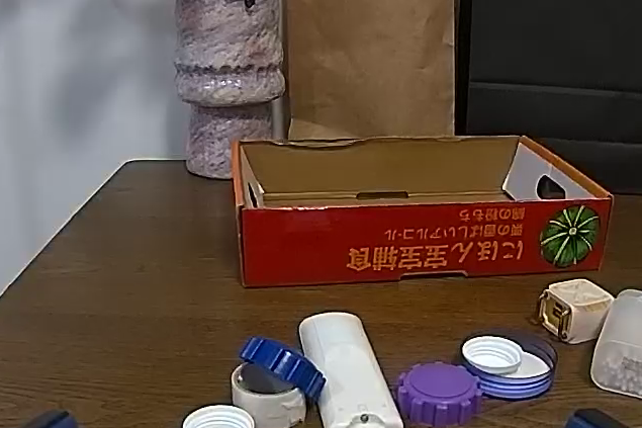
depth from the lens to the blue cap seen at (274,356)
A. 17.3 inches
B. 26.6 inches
A. 17.3 inches
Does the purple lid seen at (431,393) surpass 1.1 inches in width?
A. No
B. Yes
B. Yes
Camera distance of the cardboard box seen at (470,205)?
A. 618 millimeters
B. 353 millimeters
A. 618 millimeters
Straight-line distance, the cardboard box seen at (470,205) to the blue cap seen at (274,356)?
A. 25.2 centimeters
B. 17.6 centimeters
A. 25.2 centimeters
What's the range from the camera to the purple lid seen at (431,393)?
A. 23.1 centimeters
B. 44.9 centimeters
B. 44.9 centimeters
